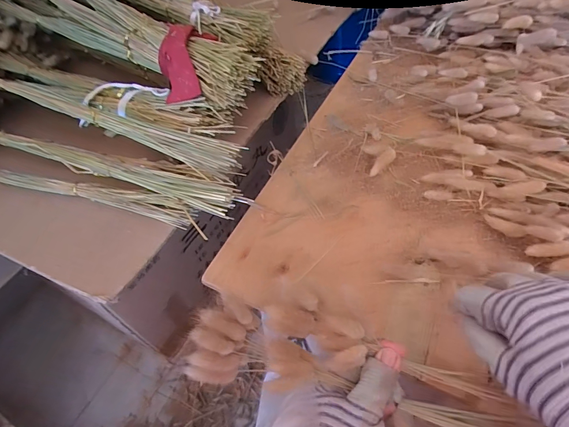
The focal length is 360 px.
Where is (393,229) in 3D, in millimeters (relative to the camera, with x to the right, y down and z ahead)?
(133, 20, 436)

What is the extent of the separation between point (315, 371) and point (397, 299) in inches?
4.89

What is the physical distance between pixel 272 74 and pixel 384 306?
1.306 ft

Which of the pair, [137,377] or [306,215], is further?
[137,377]

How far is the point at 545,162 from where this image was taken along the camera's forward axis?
417 mm

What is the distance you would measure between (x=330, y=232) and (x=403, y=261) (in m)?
0.09

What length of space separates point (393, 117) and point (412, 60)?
6.99 inches

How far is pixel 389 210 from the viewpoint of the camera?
45.3 cm

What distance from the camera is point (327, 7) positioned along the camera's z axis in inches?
31.37

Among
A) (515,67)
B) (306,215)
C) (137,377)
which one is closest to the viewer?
(306,215)

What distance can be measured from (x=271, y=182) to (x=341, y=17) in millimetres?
510

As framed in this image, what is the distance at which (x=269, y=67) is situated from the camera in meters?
0.56

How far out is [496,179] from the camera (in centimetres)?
43.3

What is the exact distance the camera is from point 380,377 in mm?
275

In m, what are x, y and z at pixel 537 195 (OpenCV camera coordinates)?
(0.294, -0.020, 0.415)

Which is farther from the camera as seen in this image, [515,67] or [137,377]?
[137,377]

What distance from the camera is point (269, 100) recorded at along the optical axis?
623mm

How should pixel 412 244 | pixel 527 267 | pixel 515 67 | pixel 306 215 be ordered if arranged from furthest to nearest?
pixel 515 67 > pixel 306 215 > pixel 412 244 > pixel 527 267

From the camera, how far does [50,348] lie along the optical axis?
3.399 feet

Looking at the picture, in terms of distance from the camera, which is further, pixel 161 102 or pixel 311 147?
pixel 311 147

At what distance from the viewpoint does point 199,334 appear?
0.28 meters

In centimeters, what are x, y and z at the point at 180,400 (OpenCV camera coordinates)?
(-25.0, 45.0, 86.1)

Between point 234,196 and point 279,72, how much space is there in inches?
10.38
